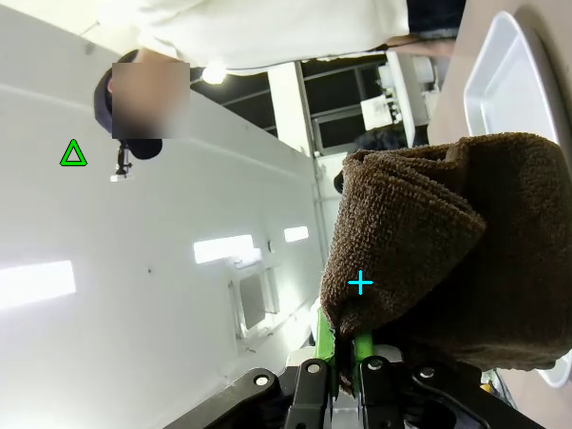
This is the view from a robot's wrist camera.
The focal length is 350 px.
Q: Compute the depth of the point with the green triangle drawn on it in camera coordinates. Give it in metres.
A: 1.71 m
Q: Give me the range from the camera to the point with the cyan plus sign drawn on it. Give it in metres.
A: 0.11 m
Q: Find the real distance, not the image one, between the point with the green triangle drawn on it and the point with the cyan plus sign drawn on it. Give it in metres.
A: 2.05 m
